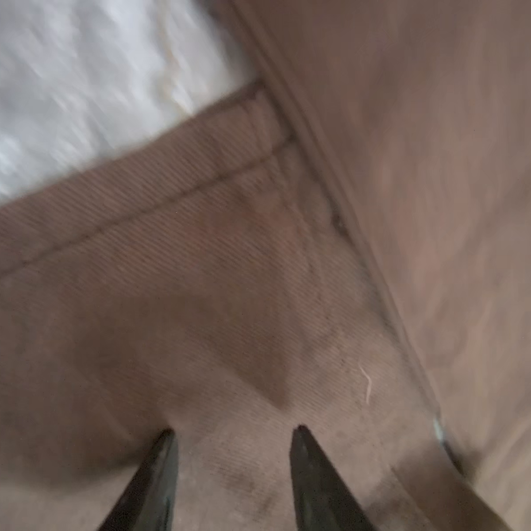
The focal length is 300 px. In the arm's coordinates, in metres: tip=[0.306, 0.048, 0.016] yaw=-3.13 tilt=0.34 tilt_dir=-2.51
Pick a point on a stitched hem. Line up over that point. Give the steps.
Stitched hem: pixel (92, 220)
Spot straight below the gripper: (223, 429)
Offset right in the picture ~ -0.034 m
Offset up in the picture ~ 0.066 m
Picture right, in the arm's axes = (cos(yaw), sin(yaw)) = (cos(-3.13), sin(-3.13)) = (-1.000, -0.012)
Picture up, in the arm's axes = (-sin(yaw), cos(yaw)) = (0.012, -1.000)
Move = offset right * picture right + offset up * picture up = -0.034 * (-1.000, -0.012) + 0.066 * (0.012, -1.000) = (0.035, -0.066) m
Goal = tip + move = (0.306, 0.048) + (0.035, -0.066) = (0.341, -0.018) m
Distance to move = sqrt(0.035**2 + (-0.066)**2) = 0.075 m
Lined up before the move (within 0.02 m)? 0.075 >= 0.02, so no
